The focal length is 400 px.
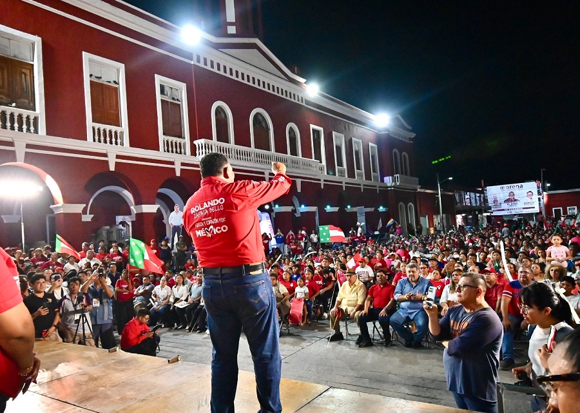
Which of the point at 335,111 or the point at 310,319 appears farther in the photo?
the point at 335,111

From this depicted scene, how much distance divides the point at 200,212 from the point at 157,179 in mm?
11635

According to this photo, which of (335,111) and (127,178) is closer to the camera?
(127,178)

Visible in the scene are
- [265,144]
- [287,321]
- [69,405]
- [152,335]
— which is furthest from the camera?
[265,144]

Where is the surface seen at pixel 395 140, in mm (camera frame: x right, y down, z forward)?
(7867, -4908, 30203)

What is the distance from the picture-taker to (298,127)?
20969 millimetres

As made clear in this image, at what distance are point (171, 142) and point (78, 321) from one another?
8.36 metres

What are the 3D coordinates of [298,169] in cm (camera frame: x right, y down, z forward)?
(42, -179, 1973)

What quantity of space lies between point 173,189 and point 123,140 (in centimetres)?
297

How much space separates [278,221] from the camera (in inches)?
737

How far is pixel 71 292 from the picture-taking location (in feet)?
22.8

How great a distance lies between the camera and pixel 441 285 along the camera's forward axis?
714 centimetres

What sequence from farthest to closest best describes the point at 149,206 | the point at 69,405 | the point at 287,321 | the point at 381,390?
the point at 149,206 > the point at 287,321 > the point at 381,390 > the point at 69,405

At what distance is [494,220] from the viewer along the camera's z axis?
4741 centimetres

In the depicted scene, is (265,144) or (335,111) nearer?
(265,144)

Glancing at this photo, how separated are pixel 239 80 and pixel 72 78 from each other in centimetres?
745

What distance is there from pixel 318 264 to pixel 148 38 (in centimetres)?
941

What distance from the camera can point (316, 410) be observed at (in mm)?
2623

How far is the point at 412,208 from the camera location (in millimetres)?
31266

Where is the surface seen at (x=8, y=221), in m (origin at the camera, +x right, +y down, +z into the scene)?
(-8.95, 0.49, 12.84)

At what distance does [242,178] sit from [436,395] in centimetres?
1266

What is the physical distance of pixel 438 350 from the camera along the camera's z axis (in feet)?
20.8

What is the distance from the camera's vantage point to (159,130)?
13.7 m
